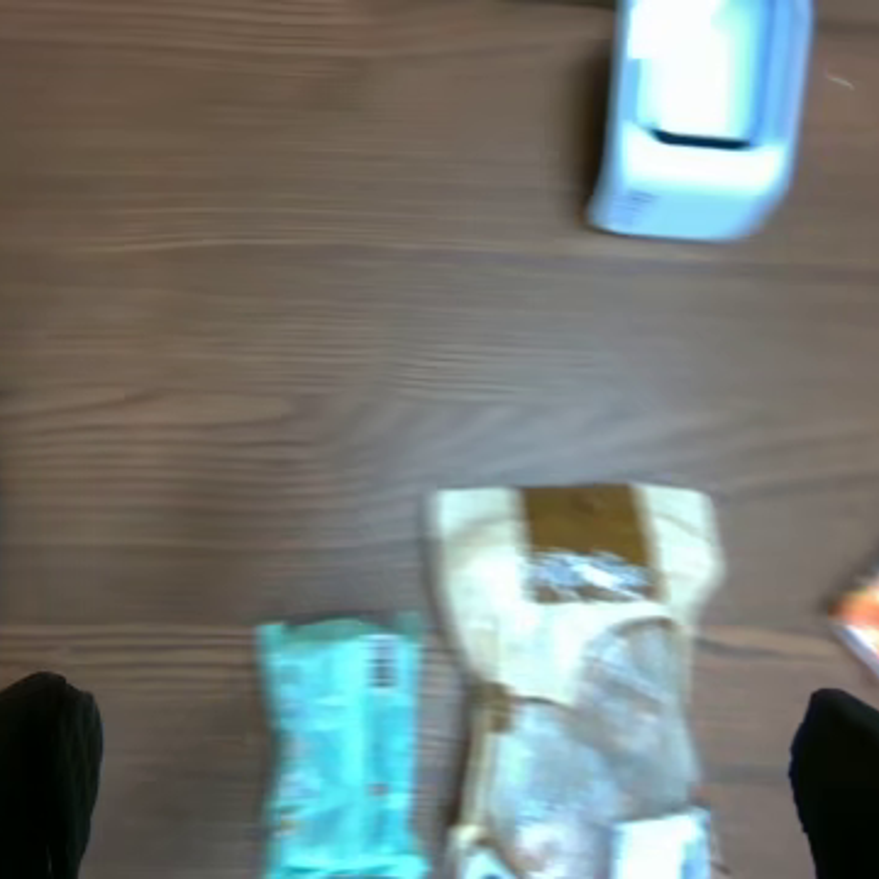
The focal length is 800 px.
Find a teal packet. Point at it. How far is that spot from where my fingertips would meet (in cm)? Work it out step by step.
Where the fingertips would meet: at (433, 723), depth ≈ 9.5 cm
Teal packet: at (343, 662), depth ≈ 39.4 cm
Forward = object depth - fingertip depth = 39.4 - 9.5 = 29.9 cm
Right of the fingertips ≈ -4.8 cm
Down from the fingertips ≈ 7.5 cm
Total distance = √(forward² + right² + down²) = √(29.9² + (-4.8)² + 7.5²) = 31.2 cm
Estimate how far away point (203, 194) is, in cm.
44.8
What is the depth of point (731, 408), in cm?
45.5
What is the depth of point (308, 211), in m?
0.452
